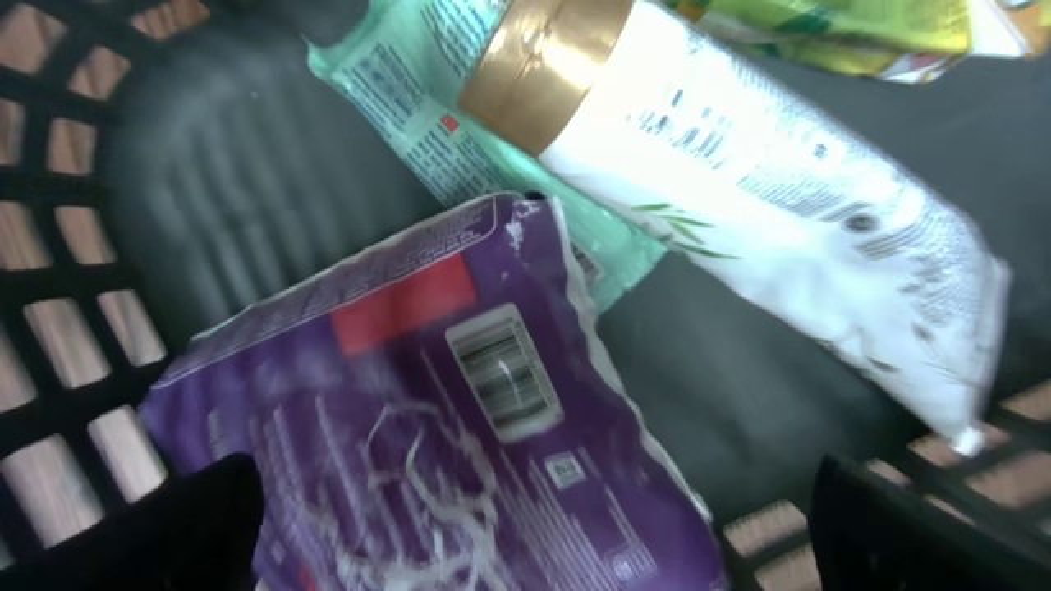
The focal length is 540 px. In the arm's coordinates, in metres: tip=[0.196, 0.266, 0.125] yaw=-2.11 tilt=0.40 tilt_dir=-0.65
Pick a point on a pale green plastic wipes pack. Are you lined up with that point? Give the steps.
Pale green plastic wipes pack: at (399, 64)
Spot straight below the gripper: (517, 425)
Offset right in the picture ≈ -0.038 m
Offset up in the picture ≈ 0.104 m
Picture right, in the arm's axes = (cos(yaw), sin(yaw)) = (cos(-2.11), sin(-2.11)) = (-0.513, -0.858)
Picture up, in the arm's axes = (-sin(yaw), cos(yaw)) = (0.858, -0.513)
Move = offset right · picture right + offset up · picture up = -0.038 · (-0.513, -0.858) + 0.104 · (0.858, -0.513) = (0.109, -0.021) m
Target = tip + move = (0.196, 0.266) + (0.109, -0.021) = (0.305, 0.245) m
Length of the move = √(0.109² + (-0.021)²) = 0.111 m
Lined up (within 0.02 m)? 0.111 ≥ 0.02, so no
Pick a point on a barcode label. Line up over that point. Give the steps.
Barcode label: at (490, 343)
Spot straight below the gripper: (517, 425)
Offset right in the picture ≈ -0.007 m
Offset up in the picture ≈ 0.019 m
Picture right, in the arm's axes = (cos(yaw), sin(yaw)) = (cos(-2.11), sin(-2.11)) = (-0.513, -0.858)
Picture up, in the arm's axes = (-sin(yaw), cos(yaw)) = (0.858, -0.513)
Move = offset right · picture right + offset up · picture up = -0.007 · (-0.513, -0.858) + 0.019 · (0.858, -0.513) = (0.020, -0.004) m
Target = tip + move = (0.196, 0.266) + (0.020, -0.004) = (0.216, 0.262) m
Length of the move = √(0.020² + (-0.004)²) = 0.02040 m
Lined up to begin with (within 0.02 m)? 0.02040 ≥ 0.02, so no
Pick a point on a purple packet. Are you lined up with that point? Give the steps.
Purple packet: at (411, 386)
Spot straight below the gripper: (517, 425)
Offset right in the picture ≈ -0.026 m
Offset up in the picture ≈ 0.009 m
Picture right, in the arm's axes = (cos(yaw), sin(yaw)) = (cos(-2.11), sin(-2.11)) = (-0.513, -0.858)
Picture up, in the arm's axes = (-sin(yaw), cos(yaw)) = (0.858, -0.513)
Move = offset right · picture right + offset up · picture up = -0.026 · (-0.513, -0.858) + 0.009 · (0.858, -0.513) = (0.021, 0.018) m
Target = tip + move = (0.196, 0.266) + (0.021, 0.018) = (0.217, 0.284) m
Length of the move = √(0.021² + 0.018²) = 0.028 m
Lined up (within 0.02 m)? 0.028 ≥ 0.02, so no
